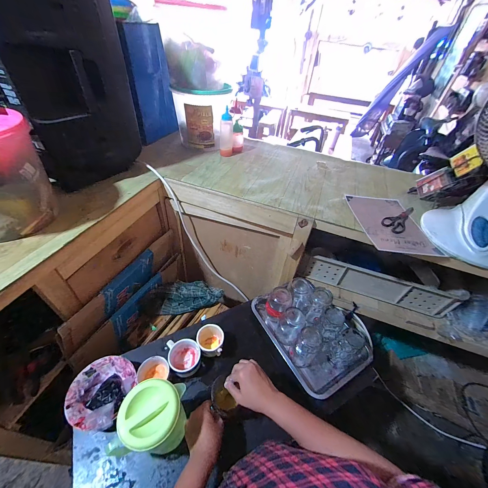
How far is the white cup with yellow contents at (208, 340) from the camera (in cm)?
67.6
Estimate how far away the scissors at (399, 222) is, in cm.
76.9
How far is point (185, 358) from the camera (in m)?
0.613
